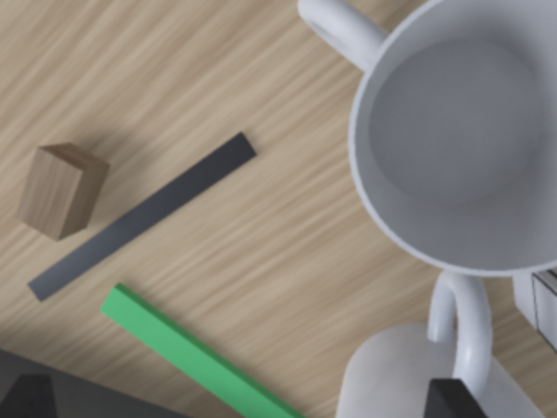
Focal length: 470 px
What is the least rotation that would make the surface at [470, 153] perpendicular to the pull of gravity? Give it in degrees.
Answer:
0
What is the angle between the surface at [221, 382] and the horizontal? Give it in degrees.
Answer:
0
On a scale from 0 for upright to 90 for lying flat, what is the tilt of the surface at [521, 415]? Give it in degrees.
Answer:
5
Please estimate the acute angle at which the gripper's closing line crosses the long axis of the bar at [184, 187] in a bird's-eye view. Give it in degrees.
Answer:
35
